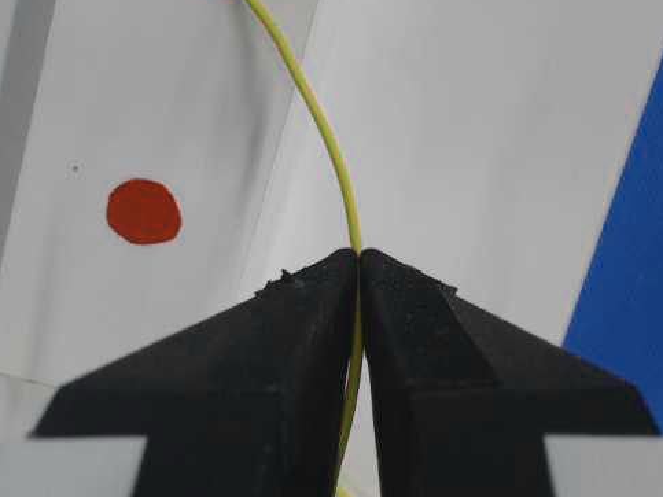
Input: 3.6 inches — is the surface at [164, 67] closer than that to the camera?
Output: no
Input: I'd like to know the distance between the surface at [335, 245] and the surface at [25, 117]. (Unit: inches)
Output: 3.2 inches
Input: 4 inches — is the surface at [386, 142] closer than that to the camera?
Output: no
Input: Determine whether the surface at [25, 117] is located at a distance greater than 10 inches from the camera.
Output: no
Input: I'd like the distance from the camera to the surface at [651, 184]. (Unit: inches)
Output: 9.0 inches
